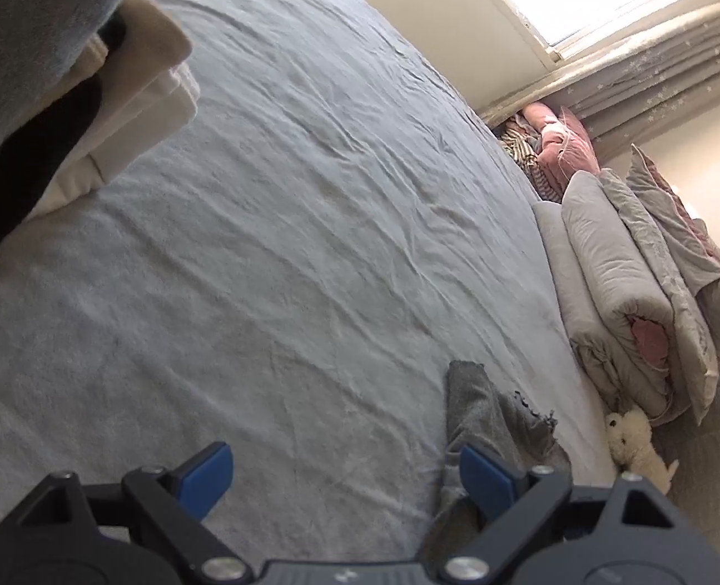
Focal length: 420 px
Could you estimate how far pixel (x=396, y=483) is from the camera?
Answer:
approximately 0.252 m
depth of pixel (x=394, y=395)
Answer:
approximately 0.292 m
How much farther than pixel (x=539, y=449) is pixel (x=542, y=192) from the camera?
Answer:
approximately 1.320 m
